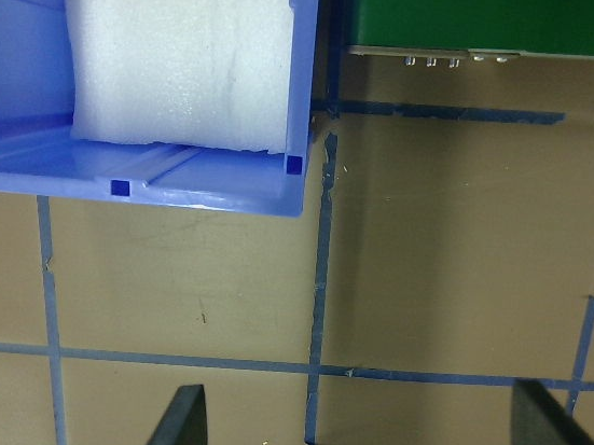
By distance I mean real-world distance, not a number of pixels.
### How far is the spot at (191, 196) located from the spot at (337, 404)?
283 mm

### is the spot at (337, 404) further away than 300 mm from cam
Yes

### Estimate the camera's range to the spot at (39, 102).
356 mm

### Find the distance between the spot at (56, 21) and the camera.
365 mm

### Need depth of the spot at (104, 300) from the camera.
456 mm

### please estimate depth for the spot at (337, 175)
407 mm

